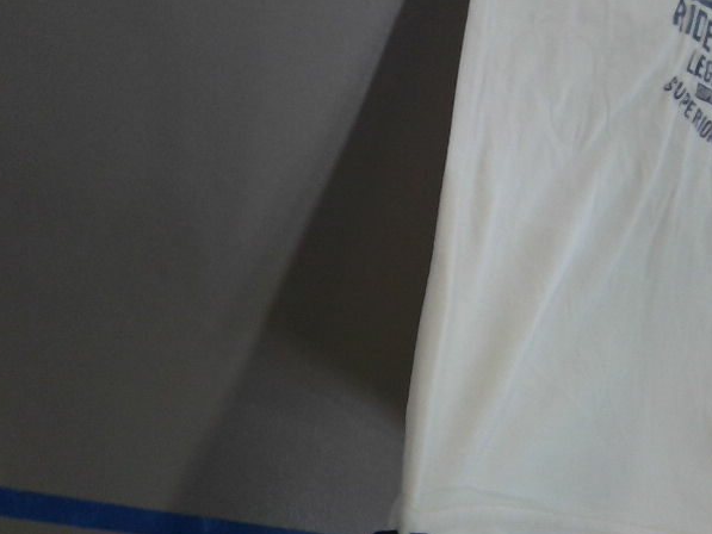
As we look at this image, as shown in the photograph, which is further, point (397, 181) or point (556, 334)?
point (556, 334)

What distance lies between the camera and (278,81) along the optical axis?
20.4 centimetres

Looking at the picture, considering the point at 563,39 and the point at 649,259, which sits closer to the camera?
the point at 563,39

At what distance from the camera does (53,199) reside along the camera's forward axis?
0.583 feet

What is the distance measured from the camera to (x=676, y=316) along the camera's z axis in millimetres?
288

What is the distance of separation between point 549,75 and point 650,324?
0.136 metres

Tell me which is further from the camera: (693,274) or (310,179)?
(693,274)

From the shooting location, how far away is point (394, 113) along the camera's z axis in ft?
0.725

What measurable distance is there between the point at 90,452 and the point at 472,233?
165mm

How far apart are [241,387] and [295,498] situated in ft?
0.163

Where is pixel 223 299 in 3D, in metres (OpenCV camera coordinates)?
(-0.047, 0.012, 0.199)

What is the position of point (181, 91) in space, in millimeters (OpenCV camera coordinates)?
(-60, -60, 191)

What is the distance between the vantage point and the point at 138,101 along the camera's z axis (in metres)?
0.186

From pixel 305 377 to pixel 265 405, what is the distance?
0.72 inches

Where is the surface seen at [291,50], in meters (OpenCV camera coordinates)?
(-0.024, -0.080, 0.205)

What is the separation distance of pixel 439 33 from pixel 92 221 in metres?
0.151

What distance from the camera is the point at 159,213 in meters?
0.190

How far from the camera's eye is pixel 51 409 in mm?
181

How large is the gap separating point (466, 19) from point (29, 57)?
0.164 metres

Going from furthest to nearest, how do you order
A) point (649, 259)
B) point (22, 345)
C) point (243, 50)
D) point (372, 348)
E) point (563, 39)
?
point (649, 259)
point (563, 39)
point (372, 348)
point (243, 50)
point (22, 345)

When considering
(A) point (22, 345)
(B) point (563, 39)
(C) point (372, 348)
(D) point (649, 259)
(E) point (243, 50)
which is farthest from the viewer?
(D) point (649, 259)

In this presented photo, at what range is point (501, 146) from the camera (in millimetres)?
240

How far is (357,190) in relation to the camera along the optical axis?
217 mm
